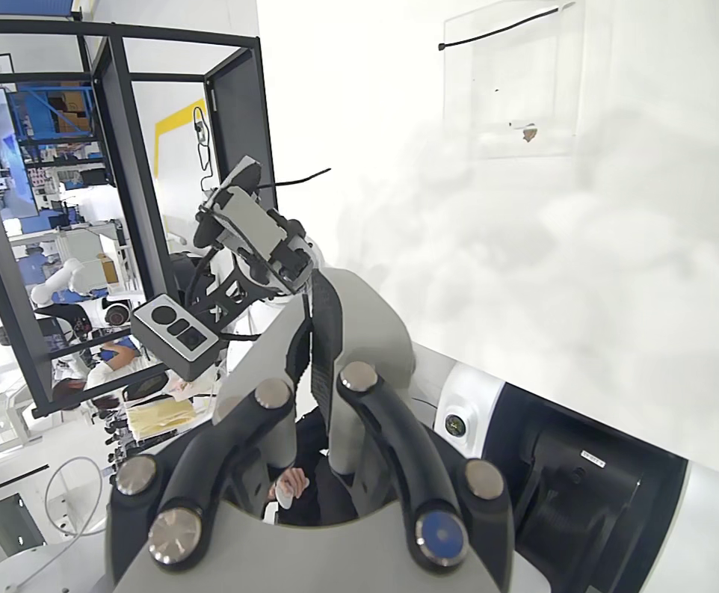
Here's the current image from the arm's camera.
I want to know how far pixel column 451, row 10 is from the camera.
317 mm
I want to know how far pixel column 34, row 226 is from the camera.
3188 mm
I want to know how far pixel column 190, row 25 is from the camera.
1748 mm
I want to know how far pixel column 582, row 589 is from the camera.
696 mm
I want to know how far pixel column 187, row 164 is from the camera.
2276 mm
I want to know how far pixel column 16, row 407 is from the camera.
3543 mm
